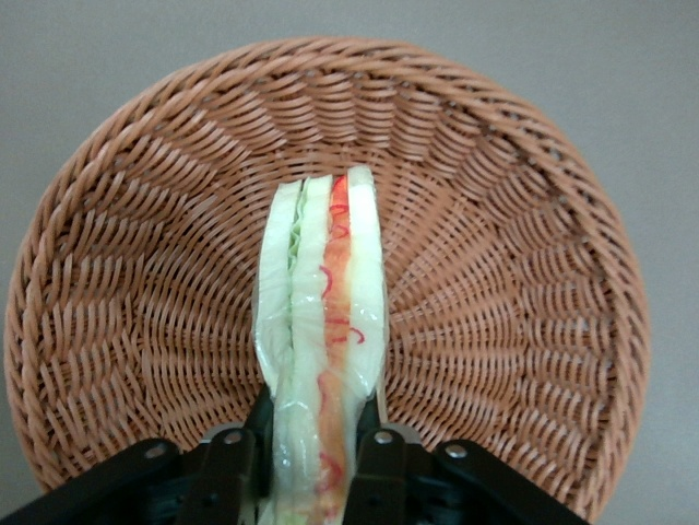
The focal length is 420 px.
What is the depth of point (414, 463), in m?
0.11
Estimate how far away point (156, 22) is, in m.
0.23
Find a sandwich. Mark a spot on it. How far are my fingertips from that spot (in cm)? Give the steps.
Where the fingertips would meet: pixel (321, 404), depth: about 16.3 cm
Sandwich: pixel (322, 286), depth: about 15.5 cm
Ahead = object depth - fingertip depth = 15.5 - 16.3 = -0.8 cm
Right of the fingertips: about 0.1 cm
Down from the fingertips: about -4.6 cm
Distance = sqrt(ahead^2 + right^2 + down^2) = sqrt((-0.8)^2 + 0.1^2 + (-4.6)^2) = 4.7 cm
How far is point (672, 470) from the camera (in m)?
0.26
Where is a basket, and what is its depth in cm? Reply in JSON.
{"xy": [513, 241], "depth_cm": 22.4}
